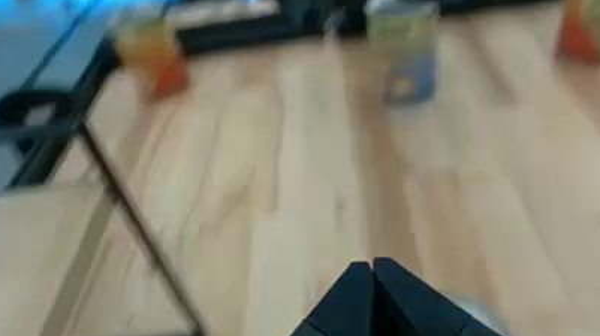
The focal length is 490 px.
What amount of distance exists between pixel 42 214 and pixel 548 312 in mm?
295

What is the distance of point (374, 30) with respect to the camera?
0.466 metres

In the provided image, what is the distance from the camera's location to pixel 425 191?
40.3 centimetres

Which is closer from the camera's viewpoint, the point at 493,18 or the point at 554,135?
the point at 554,135

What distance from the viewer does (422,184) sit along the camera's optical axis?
41.0 centimetres

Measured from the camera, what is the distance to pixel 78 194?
23.1 centimetres

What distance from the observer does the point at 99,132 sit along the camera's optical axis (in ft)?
1.872

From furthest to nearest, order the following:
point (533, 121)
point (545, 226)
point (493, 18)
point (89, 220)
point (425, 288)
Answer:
point (493, 18), point (533, 121), point (545, 226), point (89, 220), point (425, 288)

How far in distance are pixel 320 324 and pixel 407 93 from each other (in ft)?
1.474

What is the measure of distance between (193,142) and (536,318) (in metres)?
0.365

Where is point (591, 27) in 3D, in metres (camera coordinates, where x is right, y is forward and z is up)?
(0.293, 0.478, 0.141)

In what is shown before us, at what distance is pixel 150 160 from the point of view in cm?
50.8

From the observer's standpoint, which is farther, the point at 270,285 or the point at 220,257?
the point at 220,257

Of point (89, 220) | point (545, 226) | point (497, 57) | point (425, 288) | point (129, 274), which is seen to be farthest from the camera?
point (497, 57)

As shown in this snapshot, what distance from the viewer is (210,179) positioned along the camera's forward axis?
0.466m

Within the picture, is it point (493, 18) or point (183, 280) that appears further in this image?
point (493, 18)

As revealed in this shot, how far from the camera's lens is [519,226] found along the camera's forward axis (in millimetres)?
357

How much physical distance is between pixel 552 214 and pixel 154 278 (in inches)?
12.30

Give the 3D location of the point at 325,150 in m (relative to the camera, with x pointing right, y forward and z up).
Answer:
(0.025, 0.471, 0.017)

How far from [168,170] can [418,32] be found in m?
0.276

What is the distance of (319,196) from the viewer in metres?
0.423

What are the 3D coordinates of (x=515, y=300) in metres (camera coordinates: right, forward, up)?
(0.143, 0.309, -0.088)

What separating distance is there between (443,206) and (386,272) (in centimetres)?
30.8
